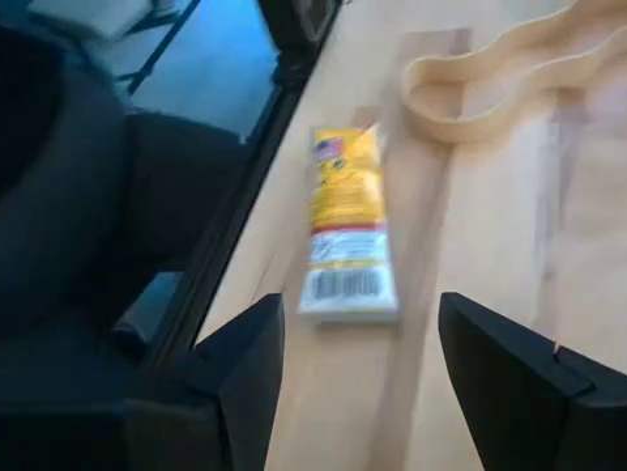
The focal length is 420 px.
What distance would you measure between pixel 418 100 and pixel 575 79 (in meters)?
0.076

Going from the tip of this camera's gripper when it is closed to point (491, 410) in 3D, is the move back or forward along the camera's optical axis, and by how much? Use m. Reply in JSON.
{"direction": "back", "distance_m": 0.030}

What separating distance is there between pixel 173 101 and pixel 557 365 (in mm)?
2027

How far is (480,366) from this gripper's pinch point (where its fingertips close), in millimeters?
33

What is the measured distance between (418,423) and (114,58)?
2657mm

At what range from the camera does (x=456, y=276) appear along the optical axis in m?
0.164

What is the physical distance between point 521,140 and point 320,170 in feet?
0.310

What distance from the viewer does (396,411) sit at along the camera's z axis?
143 millimetres

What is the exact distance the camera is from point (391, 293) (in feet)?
0.500

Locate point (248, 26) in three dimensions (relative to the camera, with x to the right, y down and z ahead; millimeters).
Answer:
(-314, -1015, 2065)

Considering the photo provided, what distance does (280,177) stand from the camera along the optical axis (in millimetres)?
223

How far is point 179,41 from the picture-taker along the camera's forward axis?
7.247 feet

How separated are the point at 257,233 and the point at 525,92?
0.149 meters

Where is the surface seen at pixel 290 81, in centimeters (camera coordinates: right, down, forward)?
(-1.4, -9.7, 26.7)

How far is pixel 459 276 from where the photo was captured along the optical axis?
163 mm

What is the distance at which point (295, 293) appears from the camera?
0.180m

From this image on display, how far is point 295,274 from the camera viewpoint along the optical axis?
18.6cm

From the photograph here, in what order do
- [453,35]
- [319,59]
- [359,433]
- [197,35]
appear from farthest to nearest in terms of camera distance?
[197,35] > [319,59] > [453,35] > [359,433]

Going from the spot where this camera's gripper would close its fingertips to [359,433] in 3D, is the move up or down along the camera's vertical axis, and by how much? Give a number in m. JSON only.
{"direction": "down", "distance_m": 0.049}

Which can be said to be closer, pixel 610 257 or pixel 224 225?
pixel 610 257

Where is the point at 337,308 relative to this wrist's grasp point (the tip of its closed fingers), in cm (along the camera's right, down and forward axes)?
(-0.6, 0.8, 4.3)

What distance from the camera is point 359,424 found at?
0.144 m

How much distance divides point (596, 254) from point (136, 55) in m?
2.534

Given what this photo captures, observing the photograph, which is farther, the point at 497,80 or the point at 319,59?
the point at 319,59

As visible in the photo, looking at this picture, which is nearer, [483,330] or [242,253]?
[483,330]

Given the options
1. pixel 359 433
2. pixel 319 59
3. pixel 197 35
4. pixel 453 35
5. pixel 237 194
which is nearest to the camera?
pixel 359 433

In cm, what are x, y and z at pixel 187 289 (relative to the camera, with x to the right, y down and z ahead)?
(-5.8, 2.5, 19.8)
